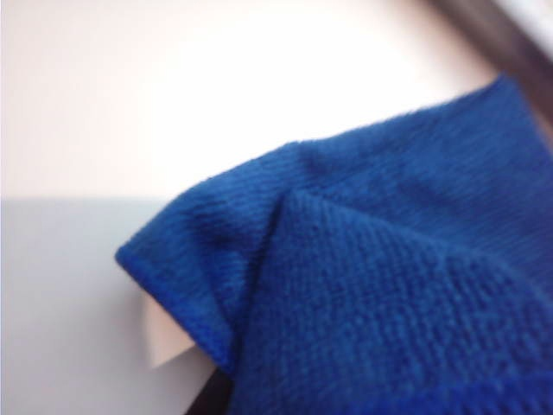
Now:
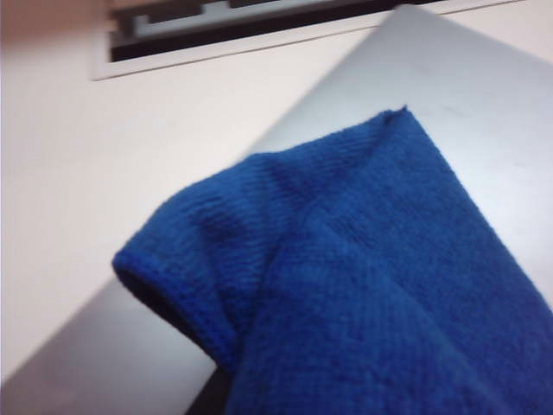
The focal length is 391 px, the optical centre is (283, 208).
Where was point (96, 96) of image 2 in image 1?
out of view
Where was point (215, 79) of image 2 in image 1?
out of view
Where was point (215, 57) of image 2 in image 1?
out of view
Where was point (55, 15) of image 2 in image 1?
out of view
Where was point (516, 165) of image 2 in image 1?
out of view
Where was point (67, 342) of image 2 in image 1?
out of view
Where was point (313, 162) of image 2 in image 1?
moved
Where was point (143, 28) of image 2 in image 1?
out of view
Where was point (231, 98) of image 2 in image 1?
out of view
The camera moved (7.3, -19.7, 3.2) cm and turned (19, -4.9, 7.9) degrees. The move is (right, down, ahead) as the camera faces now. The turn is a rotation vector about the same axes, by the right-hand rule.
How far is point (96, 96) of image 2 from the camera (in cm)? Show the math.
Match in image 1: out of view, so can't triangulate
Estimated depth ≈ 26.5 cm
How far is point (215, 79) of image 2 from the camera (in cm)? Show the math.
Match in image 1: out of view, so can't triangulate
Estimated depth ≈ 26.8 cm
